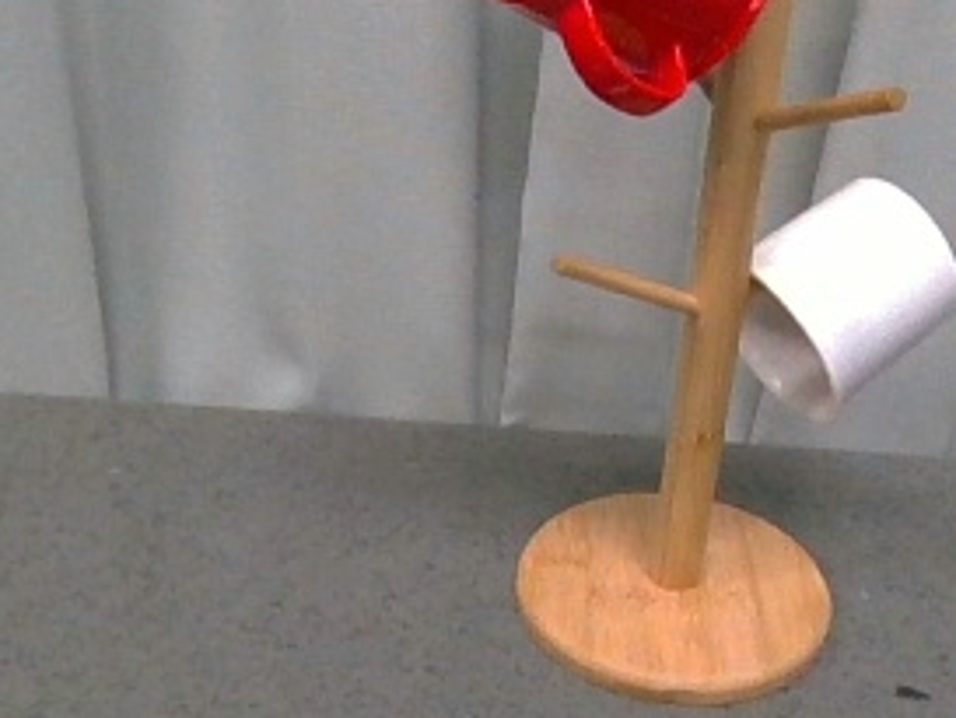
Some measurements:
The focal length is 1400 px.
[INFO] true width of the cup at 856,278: 62 millimeters
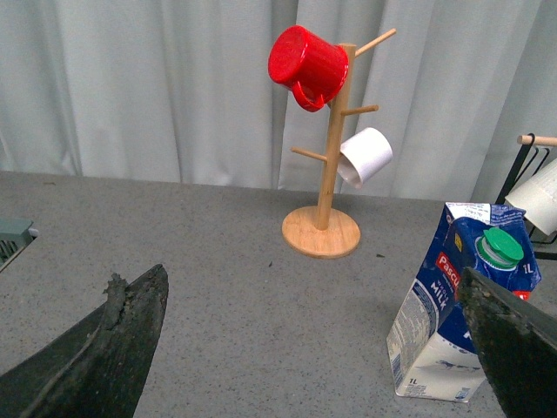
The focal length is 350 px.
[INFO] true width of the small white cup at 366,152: 66 millimeters
